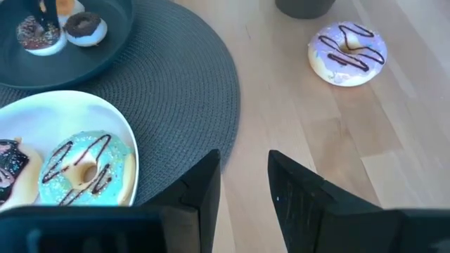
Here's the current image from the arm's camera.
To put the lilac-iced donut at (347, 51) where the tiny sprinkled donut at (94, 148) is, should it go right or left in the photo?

left

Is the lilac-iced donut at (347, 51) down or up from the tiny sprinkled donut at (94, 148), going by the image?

up

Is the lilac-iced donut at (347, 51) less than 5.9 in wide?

yes

